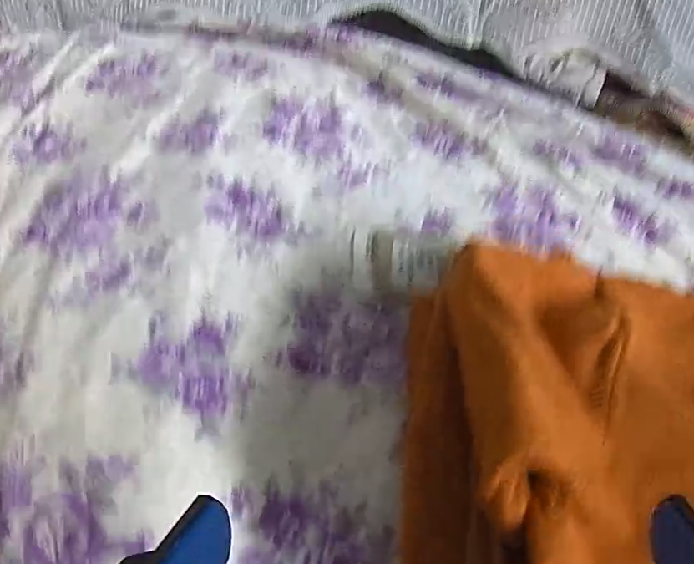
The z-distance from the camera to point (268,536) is 6in.
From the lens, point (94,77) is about 13in away.
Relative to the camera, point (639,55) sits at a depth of 18in.
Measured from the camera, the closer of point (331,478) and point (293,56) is point (331,478).
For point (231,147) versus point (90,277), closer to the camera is point (90,277).
